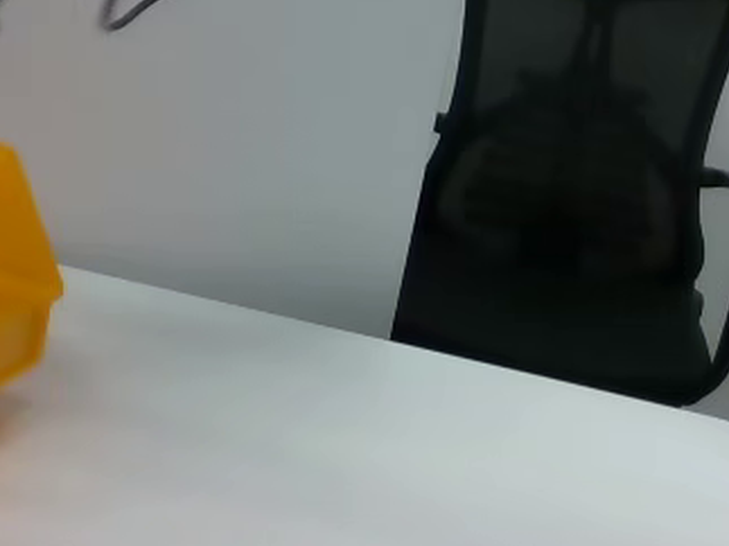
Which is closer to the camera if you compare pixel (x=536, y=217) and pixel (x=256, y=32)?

pixel (x=256, y=32)

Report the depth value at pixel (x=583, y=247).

233.4 cm

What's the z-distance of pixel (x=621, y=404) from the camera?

81.6 cm

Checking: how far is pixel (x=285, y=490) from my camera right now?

61.2 cm

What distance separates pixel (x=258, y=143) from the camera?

87.5 cm

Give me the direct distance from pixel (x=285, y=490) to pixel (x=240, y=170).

31.7 cm

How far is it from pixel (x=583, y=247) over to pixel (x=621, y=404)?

153.8 cm

